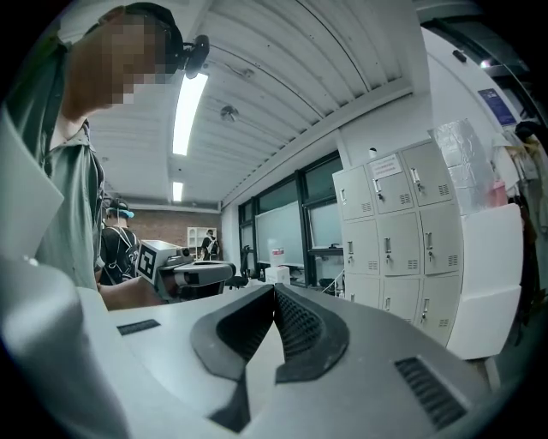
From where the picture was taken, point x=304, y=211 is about 2.17 metres away.
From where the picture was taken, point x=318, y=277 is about 2.15 metres away.
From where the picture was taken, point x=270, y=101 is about 1.23 metres away.
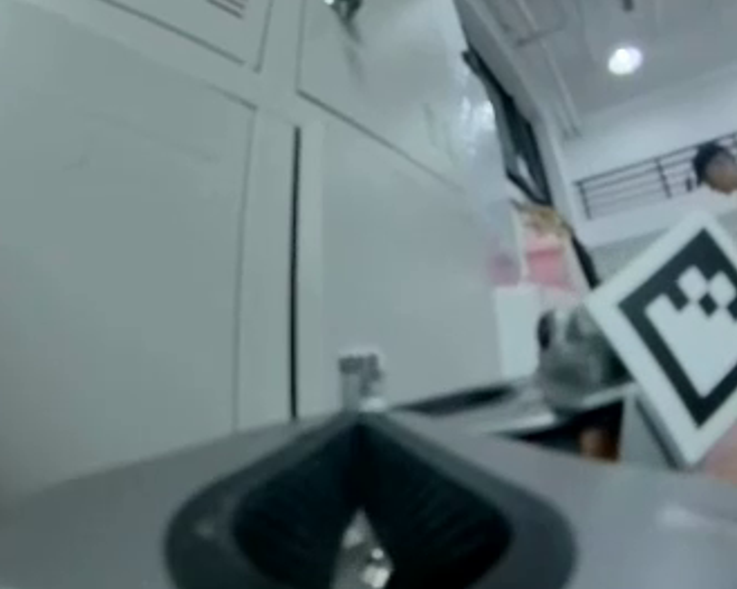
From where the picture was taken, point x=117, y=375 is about 0.11 metres away.
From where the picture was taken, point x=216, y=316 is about 0.14 metres away.
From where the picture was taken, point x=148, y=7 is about 0.12 metres away.
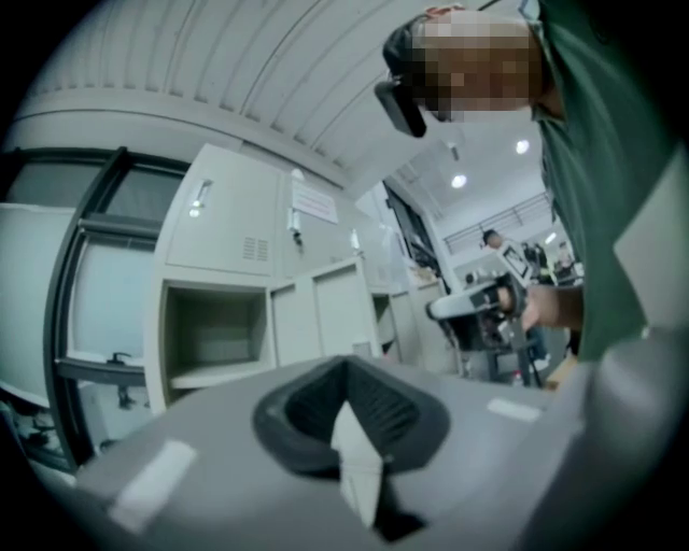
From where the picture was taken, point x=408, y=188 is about 4.45 metres away.
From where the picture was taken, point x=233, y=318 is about 0.60 metres away.
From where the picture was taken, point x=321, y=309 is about 0.31 metres away.
